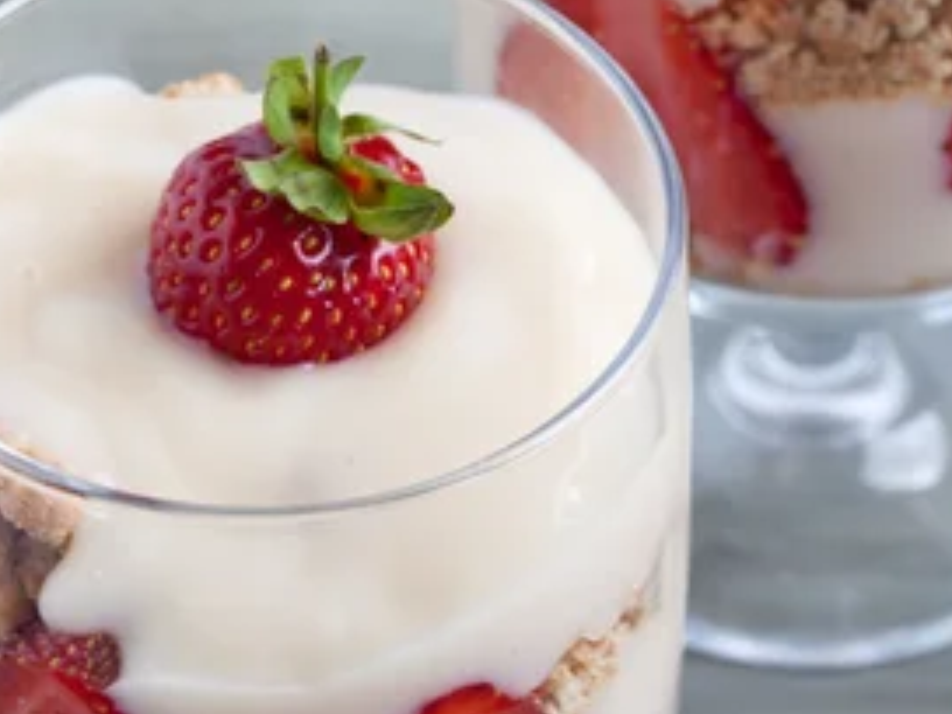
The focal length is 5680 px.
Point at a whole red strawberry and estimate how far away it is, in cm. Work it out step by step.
Position in the image: (295, 229)
Endpoints: (211, 344), (376, 120)
Span in the image = √((376 - 211)² + (344 - 120)²) = 278 px
True span ≈ 2.7 cm
Depth = focal length × true span / span in the image = 5680 × 2.7 / 278 = 55.2 cm
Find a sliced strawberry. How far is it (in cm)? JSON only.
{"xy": [680, 99], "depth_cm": 62.1}
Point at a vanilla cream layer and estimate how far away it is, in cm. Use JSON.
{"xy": [358, 425], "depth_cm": 53.7}
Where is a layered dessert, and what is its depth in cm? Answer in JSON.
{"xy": [271, 523], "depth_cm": 51.3}
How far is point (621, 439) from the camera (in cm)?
53.3
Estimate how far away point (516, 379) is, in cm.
54.0
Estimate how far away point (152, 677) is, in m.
0.523
